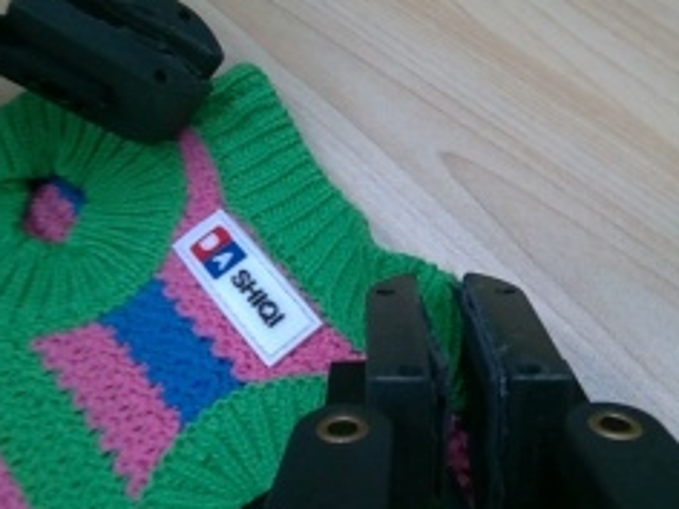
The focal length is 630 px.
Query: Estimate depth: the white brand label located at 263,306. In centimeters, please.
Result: About 13.1 cm from the camera.
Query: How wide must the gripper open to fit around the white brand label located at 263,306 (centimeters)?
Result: About 1.4 cm, judging by the image.
